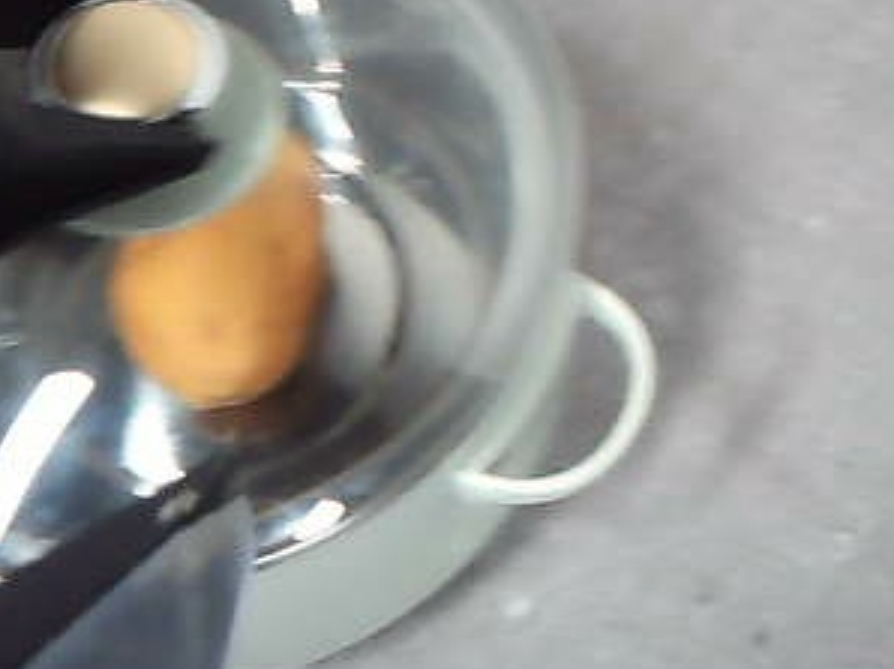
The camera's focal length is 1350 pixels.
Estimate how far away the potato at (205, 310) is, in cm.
40.9
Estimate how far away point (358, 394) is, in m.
0.478
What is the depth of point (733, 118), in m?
0.579
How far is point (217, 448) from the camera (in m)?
0.463
